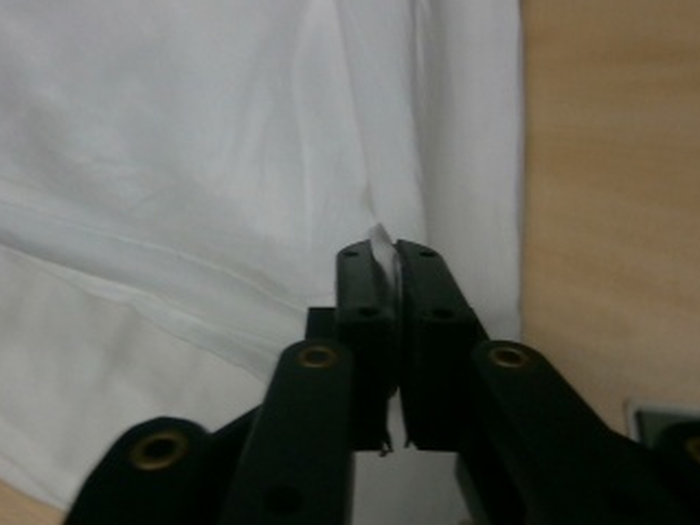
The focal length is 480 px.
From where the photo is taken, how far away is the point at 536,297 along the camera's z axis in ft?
0.45

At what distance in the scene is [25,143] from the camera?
8.47 inches

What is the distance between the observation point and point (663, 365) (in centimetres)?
12.8

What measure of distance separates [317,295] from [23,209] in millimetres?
141

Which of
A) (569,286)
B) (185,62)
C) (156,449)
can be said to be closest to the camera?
(156,449)

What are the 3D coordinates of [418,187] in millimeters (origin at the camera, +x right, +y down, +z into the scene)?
(19, -21, 135)

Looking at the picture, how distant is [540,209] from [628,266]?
0.100ft

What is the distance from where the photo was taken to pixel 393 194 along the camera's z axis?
136mm

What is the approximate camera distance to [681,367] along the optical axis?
127 millimetres

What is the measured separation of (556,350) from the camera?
134 mm

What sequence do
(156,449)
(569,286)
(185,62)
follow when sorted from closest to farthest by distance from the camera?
(156,449)
(569,286)
(185,62)

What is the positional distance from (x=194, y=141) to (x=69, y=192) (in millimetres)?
58

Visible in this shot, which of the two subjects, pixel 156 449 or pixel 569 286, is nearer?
pixel 156 449

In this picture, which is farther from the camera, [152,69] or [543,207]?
[152,69]

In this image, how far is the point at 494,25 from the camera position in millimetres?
173

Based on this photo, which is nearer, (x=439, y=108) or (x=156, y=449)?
(x=156, y=449)

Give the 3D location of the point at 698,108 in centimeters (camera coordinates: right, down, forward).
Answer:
(12.2, -5.4, 16.9)

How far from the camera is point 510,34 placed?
17.3 centimetres

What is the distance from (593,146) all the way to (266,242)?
0.12 metres

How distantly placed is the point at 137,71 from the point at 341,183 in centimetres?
13.1

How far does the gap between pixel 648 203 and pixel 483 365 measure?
116 mm

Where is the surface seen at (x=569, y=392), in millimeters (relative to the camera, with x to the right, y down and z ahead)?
(29, 17, 63)

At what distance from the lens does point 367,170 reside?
149 mm
